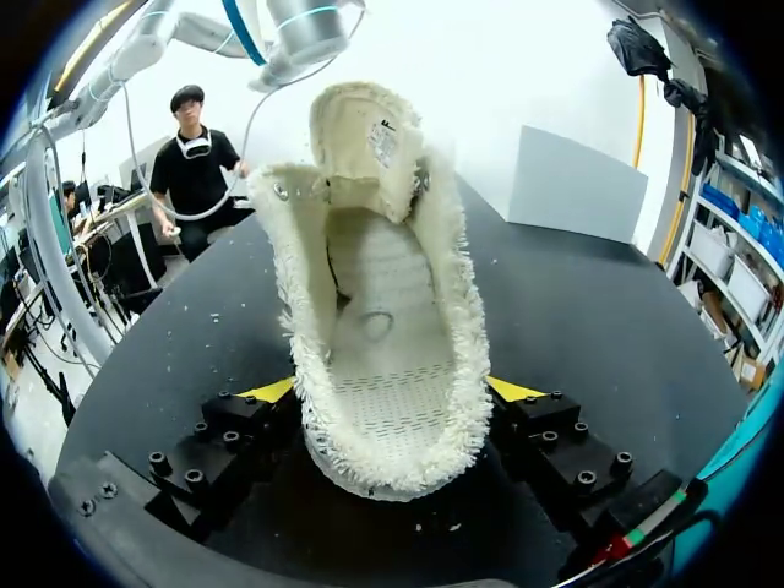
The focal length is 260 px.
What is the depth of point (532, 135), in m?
0.253
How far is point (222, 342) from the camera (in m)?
0.141
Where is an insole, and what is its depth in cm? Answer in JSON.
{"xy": [393, 366], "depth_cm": 11.7}
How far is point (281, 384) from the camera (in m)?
0.097
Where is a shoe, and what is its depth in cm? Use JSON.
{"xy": [382, 319], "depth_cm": 13.7}
